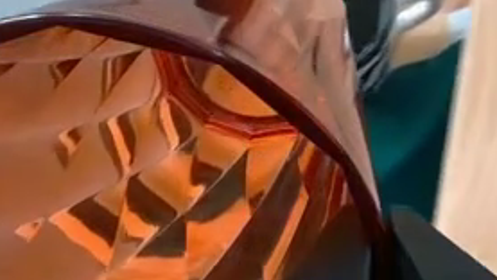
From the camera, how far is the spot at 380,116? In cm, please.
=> about 42.6 cm
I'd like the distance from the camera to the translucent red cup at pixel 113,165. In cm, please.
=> about 14.6 cm
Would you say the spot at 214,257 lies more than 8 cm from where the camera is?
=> yes
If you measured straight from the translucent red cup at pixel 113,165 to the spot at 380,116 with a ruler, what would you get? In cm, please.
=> about 31.0 cm
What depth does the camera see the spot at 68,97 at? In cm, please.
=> about 13.5 cm
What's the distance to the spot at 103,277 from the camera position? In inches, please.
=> about 5.3 in
